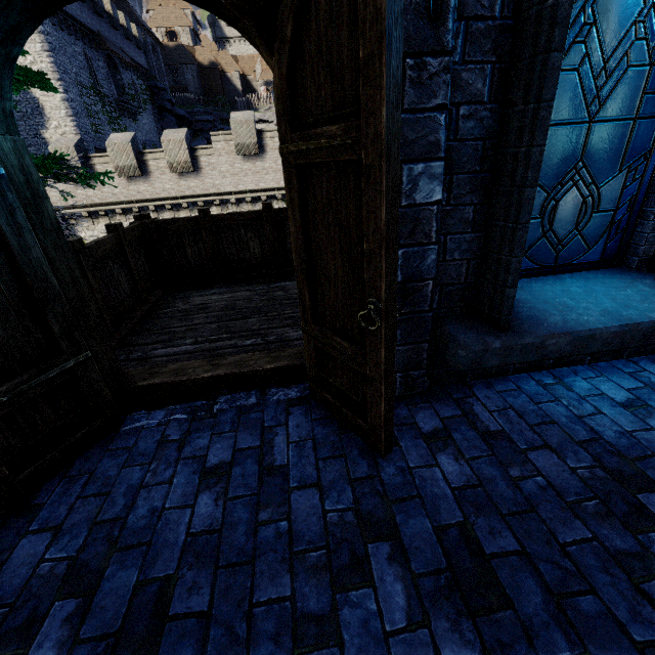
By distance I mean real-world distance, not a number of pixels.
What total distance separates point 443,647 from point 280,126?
255 cm

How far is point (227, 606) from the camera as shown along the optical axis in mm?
1478

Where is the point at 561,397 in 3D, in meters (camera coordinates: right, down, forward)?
(1.80, 0.54, 2.52)

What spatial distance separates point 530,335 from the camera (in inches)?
86.7

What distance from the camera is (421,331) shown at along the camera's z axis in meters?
2.40

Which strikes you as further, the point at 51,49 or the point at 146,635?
the point at 51,49

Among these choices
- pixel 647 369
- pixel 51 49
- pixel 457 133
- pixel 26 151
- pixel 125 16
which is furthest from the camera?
pixel 125 16

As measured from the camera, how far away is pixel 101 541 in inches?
70.1

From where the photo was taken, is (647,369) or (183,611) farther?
(647,369)

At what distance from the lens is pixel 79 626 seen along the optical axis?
4.76ft

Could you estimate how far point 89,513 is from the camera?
6.36ft

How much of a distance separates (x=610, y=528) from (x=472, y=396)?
1.09m

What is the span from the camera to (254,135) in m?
19.0

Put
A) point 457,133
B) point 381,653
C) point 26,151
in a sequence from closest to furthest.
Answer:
point 381,653, point 457,133, point 26,151

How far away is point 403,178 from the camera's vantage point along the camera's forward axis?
6.30 feet

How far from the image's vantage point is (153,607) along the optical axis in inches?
58.9

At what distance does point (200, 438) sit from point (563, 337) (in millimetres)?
2646

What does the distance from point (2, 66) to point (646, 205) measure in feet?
14.9

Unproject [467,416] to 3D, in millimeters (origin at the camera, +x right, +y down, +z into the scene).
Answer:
(1031, 653, 2416)

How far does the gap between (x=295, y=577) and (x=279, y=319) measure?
291 centimetres

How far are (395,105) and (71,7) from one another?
36.8m

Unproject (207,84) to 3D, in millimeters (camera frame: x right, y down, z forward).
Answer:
(-19323, -39058, 52625)
